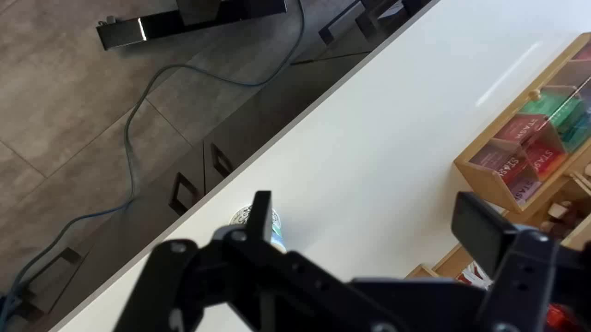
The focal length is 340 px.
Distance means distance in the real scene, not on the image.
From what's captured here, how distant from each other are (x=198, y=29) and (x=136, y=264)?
86.9cm

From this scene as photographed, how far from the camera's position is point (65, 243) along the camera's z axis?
1.330 m

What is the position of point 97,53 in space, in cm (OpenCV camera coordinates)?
(-70.3, -40.0, 119.1)

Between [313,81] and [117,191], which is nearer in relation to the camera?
[313,81]

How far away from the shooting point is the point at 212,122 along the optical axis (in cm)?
135.1

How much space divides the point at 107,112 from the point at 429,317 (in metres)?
1.398

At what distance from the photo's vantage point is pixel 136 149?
1.309 m

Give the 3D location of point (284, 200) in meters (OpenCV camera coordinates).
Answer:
(-0.022, 0.056, 0.573)

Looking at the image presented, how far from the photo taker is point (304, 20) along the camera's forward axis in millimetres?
1329

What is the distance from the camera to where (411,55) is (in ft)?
1.863

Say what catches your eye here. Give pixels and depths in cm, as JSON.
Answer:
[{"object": "counter", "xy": [350, 156], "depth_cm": 58.5}]

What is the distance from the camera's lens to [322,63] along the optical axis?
877mm

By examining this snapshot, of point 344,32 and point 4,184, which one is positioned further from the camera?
point 4,184

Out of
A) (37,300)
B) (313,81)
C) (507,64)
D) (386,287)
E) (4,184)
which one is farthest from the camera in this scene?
(37,300)

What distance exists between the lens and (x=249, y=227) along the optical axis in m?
0.124

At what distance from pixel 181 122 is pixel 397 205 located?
97.1cm

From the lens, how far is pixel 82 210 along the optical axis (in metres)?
1.324
